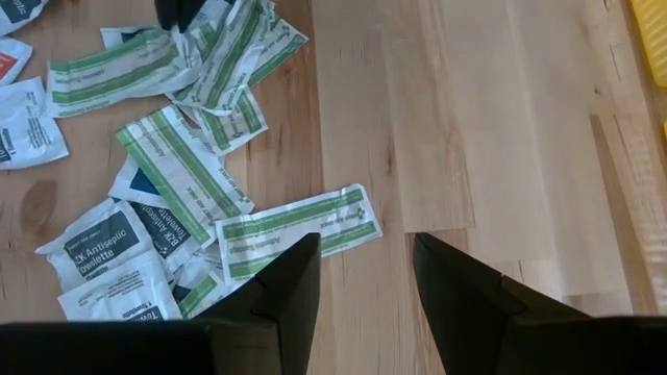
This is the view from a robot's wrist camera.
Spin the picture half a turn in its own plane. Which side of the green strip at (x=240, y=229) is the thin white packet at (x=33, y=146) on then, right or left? right
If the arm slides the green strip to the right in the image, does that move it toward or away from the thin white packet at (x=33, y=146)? away from
